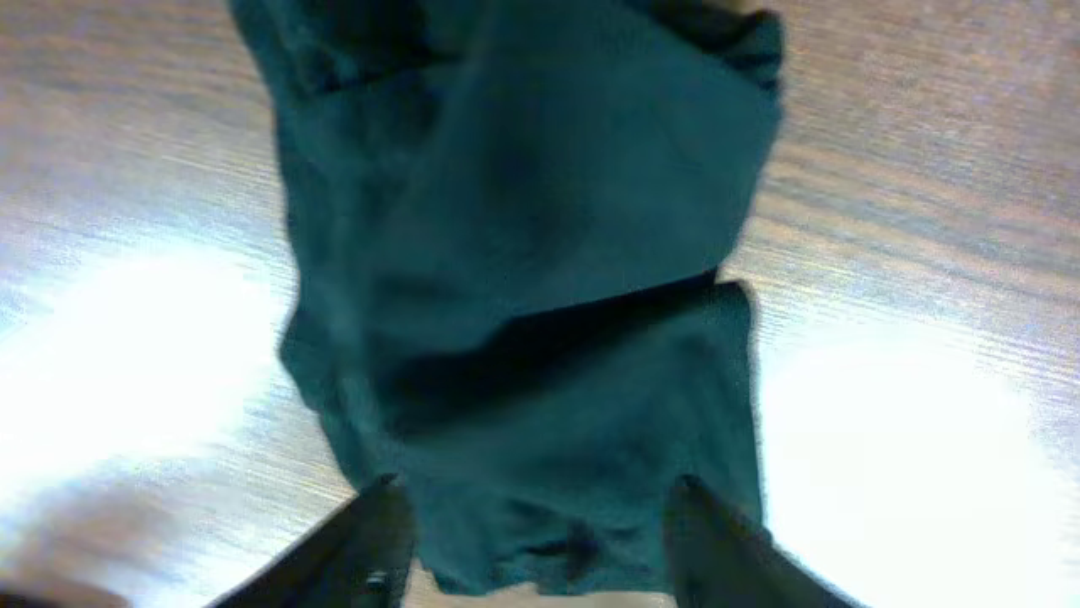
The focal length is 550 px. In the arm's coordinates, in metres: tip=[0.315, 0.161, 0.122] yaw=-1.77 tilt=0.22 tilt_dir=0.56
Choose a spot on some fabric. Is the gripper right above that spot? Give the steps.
Fabric: pixel (527, 137)
Going straight down, the gripper lands at: (581, 319)
Offset right in the picture ~ -0.020 m
Offset up in the picture ~ 0.062 m
Picture right, in the arm's axes = (cos(yaw), sin(yaw)) = (cos(-1.77), sin(-1.77)) = (-0.198, -0.980)
Picture up, in the arm's axes = (-sin(yaw), cos(yaw)) = (0.980, -0.198)
Move = offset right * picture right + offset up * picture up = -0.020 * (-0.198, -0.980) + 0.062 * (0.980, -0.198) = (0.065, 0.007) m
New position = tip + move = (0.315, 0.161) + (0.065, 0.007) = (0.380, 0.168) m
Distance to move = sqrt(0.065**2 + 0.007**2) = 0.065 m
Lined up (within 0.02 m)? 0.065 >= 0.02, so no
